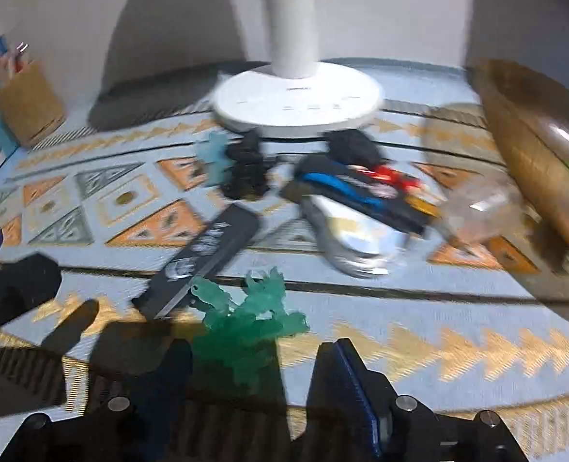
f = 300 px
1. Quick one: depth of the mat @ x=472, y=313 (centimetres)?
approx. 12.7 cm
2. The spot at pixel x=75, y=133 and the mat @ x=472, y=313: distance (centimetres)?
approx. 44.3 cm
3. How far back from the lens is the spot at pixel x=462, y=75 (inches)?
approx. 11.5 in
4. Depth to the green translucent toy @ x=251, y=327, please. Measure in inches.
approx. 5.1 in
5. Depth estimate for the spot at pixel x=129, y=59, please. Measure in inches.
approx. 12.9 in
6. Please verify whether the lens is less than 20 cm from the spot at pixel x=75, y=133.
no
